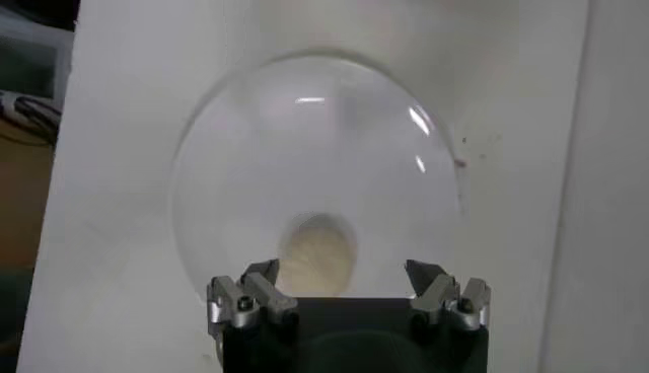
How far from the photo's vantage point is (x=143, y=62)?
351 millimetres

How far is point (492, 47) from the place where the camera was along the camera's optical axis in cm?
41.3

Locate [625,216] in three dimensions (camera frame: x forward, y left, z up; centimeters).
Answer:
(36.0, -32.5, -3.1)

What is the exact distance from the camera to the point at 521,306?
42.5 cm

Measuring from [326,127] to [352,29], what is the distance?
0.393 feet

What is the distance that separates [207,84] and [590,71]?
47.8cm

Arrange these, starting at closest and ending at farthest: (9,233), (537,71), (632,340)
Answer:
(632,340) → (537,71) → (9,233)

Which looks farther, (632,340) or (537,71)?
(537,71)

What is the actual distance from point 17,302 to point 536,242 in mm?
1151

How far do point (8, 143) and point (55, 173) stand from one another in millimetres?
848

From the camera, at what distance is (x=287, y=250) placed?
1.227 ft

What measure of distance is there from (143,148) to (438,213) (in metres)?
0.338

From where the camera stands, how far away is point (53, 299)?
340 millimetres

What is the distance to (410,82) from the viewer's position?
397mm

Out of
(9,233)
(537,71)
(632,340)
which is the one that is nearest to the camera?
(632,340)

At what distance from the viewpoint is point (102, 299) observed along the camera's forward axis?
1.140 feet

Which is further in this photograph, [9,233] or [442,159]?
[9,233]

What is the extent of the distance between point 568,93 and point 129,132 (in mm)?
535

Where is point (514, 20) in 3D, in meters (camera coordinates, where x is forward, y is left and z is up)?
(0.416, -0.236, 0.212)

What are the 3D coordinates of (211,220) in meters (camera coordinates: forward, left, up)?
(0.358, 0.126, -0.035)

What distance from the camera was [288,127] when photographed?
0.369m

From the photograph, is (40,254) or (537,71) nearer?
(40,254)

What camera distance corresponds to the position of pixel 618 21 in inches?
15.91
